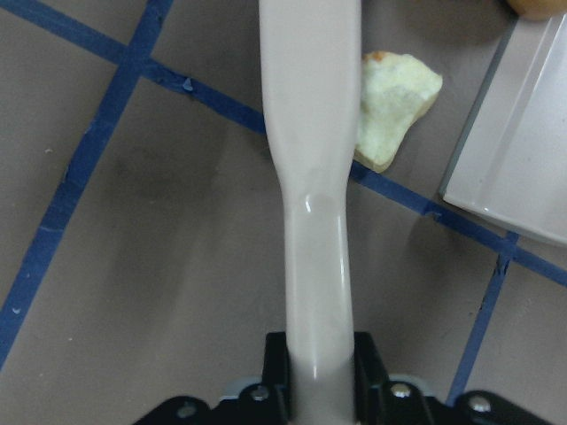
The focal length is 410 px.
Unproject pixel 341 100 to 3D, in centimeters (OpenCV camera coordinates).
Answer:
(2.0, -4.1, 14.7)

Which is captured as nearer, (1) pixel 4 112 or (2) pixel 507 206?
(1) pixel 4 112

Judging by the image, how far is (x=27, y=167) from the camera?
0.177m

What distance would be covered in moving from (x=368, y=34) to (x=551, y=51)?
0.396ft

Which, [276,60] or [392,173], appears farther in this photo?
[392,173]

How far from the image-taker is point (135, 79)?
0.189 metres

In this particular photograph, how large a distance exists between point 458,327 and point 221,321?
141mm

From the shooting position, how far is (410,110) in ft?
0.629

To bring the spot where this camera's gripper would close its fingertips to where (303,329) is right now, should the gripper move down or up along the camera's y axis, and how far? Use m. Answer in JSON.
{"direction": "up", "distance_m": 0.019}

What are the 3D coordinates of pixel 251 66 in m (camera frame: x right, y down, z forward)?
(-0.017, -0.073, 0.204)

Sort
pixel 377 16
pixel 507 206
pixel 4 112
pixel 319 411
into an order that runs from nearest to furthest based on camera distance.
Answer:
1. pixel 319 411
2. pixel 4 112
3. pixel 377 16
4. pixel 507 206

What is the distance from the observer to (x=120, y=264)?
0.188 metres

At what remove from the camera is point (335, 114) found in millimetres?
146

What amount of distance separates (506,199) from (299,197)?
6.48 inches

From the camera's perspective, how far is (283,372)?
0.426 feet

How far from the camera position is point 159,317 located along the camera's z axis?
7.64 inches

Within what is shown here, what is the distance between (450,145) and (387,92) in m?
0.071

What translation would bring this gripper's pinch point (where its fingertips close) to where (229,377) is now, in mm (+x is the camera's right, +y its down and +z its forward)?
(-40, 24, 44)

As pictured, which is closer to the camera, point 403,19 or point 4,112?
point 4,112

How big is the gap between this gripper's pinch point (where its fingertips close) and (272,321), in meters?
0.054

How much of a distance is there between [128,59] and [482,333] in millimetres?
246

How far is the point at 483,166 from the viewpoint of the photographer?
0.792ft

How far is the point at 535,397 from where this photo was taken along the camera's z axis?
10.32 inches

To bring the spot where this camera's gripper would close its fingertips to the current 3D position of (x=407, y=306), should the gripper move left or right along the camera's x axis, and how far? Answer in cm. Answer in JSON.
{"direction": "right", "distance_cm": 5.7}

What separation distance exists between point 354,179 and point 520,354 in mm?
158

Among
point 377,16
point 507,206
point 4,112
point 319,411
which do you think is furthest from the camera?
point 507,206

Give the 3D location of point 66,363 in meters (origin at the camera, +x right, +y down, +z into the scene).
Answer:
(-0.098, 0.067, 0.183)
